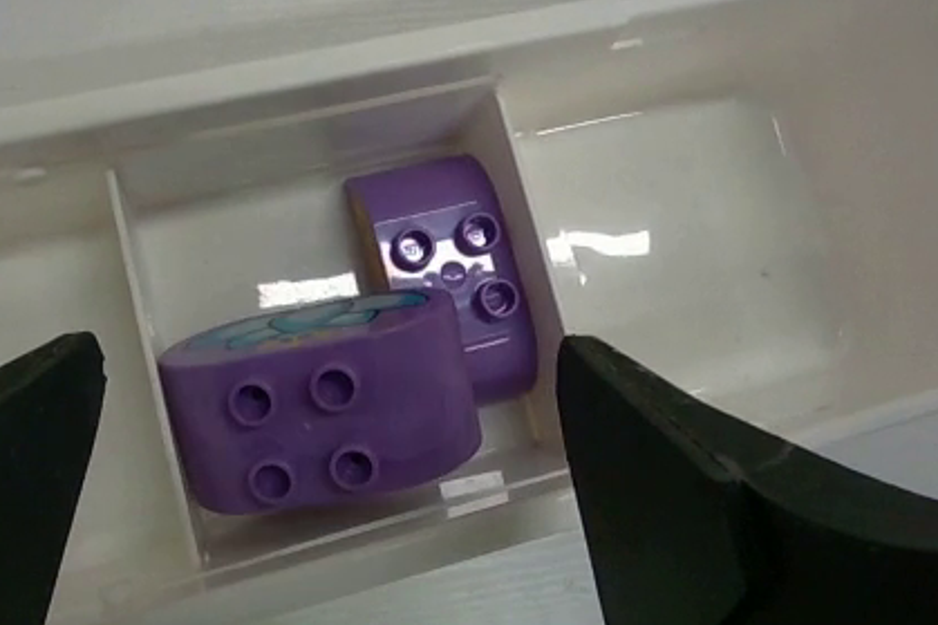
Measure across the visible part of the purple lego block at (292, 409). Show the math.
Physical span ≈ 5.9 cm
Edges: (176, 433), (466, 375)
Span in pixels = √((466 - 176)² + (433 - 375)²) = 296 px
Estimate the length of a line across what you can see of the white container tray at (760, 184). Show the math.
Physical span ≈ 9.9 cm
Edges: (293, 56), (395, 577)
Span in pixels = √((395 - 293)² + (577 - 56)²) = 531 px
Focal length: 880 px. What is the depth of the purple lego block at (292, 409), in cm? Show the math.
Distance from the camera = focal length · physical span / span in pixels = 880 · 5.9 / 296 = 17.5 cm
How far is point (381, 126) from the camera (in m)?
0.20
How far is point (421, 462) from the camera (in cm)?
17.1
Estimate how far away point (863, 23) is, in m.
0.21
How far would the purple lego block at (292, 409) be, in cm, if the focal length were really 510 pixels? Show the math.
Distance from the camera = focal length · physical span / span in pixels = 510 · 5.9 / 296 = 10.2 cm
